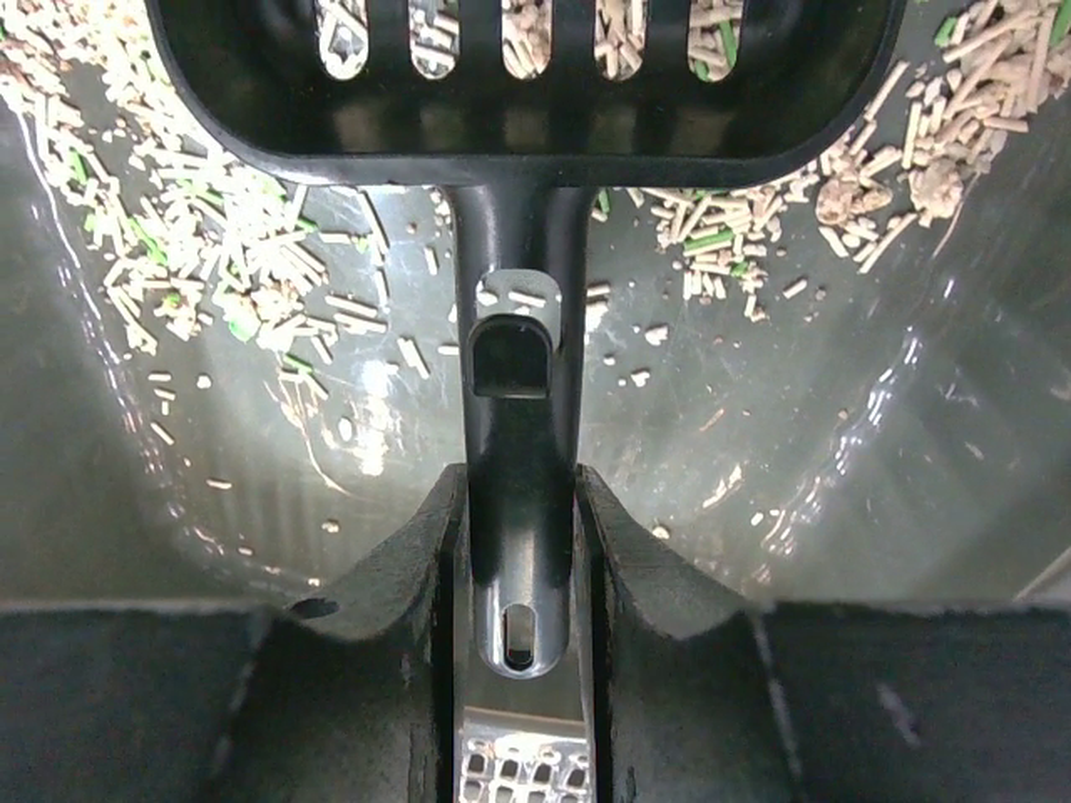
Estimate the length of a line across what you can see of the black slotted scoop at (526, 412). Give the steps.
Real span: about 11.5 cm
Edge pixels: (526, 81), (526, 676)
Span in pixels = 676 - 81 = 595 px
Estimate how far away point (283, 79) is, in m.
0.107
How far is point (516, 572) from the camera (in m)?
0.129
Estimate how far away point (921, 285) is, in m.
0.153
